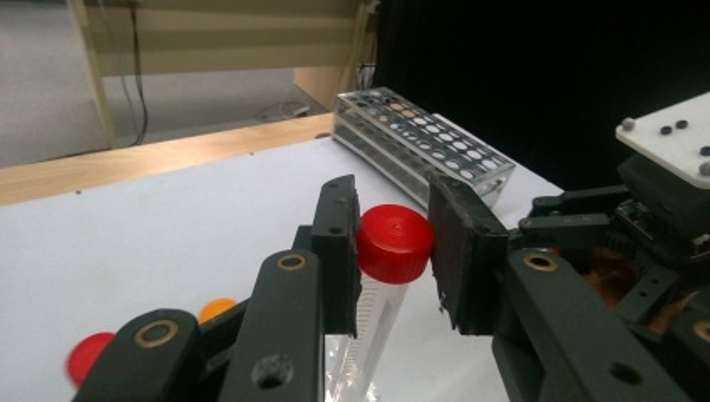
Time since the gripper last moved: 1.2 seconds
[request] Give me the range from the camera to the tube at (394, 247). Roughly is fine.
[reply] 4 inches
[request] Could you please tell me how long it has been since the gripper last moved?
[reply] 1.2 seconds
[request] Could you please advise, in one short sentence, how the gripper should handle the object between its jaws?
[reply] Grip it gently but firmly and keep it upright.
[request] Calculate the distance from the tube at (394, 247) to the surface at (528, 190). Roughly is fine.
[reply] 21 inches
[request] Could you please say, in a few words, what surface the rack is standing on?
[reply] A white-covered tabletop
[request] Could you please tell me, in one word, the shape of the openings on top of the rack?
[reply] Round
